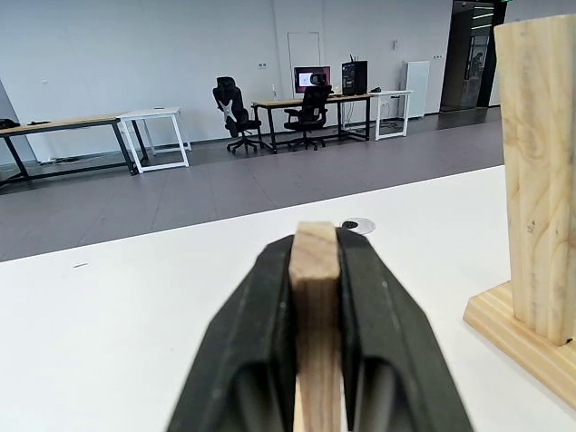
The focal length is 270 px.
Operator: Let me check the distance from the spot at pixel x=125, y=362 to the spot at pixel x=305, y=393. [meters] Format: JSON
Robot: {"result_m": 0.255}
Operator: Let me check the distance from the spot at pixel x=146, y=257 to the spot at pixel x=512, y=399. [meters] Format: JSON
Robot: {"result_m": 0.467}
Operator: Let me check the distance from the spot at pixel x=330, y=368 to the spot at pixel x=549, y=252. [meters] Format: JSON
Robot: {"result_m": 0.189}
